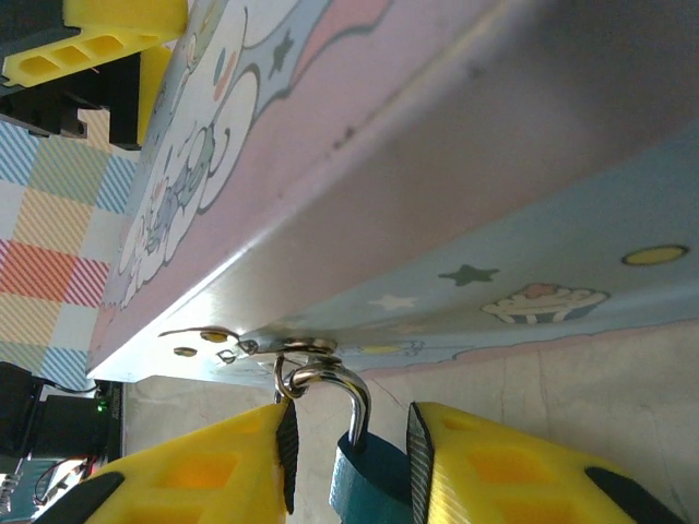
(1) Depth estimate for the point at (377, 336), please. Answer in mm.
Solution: 83 mm
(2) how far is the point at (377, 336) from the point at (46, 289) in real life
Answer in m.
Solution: 0.762 m
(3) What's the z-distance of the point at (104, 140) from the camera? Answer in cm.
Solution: 62.2 cm
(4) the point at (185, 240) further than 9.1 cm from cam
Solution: No
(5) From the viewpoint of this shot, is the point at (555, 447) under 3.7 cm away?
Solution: No
